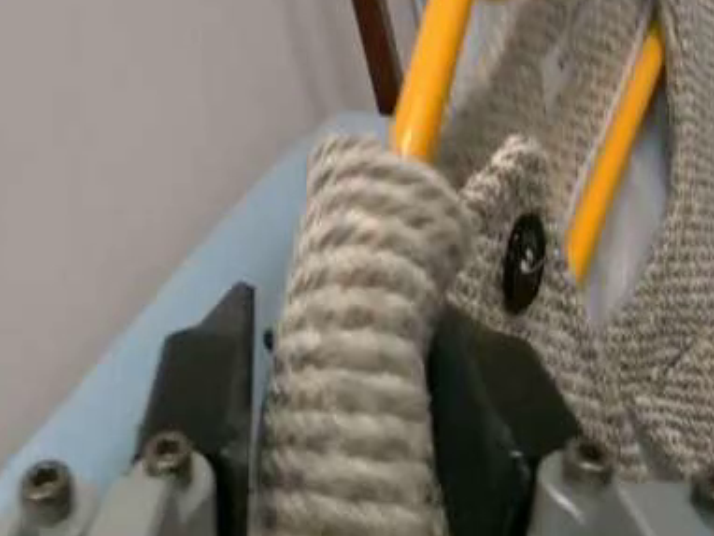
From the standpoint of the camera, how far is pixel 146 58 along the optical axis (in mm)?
672

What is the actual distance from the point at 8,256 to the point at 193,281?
0.177 meters

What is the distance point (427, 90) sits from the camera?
0.137 m

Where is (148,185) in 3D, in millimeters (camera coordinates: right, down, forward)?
(-239, -71, 676)

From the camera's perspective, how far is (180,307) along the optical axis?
58.1 cm

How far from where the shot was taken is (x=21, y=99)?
1.791 feet

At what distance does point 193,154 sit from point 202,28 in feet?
0.381

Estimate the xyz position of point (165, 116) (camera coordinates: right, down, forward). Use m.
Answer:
(-0.225, -0.133, 0.697)

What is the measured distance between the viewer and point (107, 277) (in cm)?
62.8

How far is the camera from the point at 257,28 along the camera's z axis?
0.828 m

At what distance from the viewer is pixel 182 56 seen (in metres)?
0.719

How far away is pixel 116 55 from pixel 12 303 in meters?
0.231

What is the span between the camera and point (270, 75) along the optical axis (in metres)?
0.851

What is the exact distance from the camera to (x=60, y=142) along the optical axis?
22.89 inches

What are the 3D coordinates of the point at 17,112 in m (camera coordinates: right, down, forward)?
(-0.320, -0.111, 0.542)
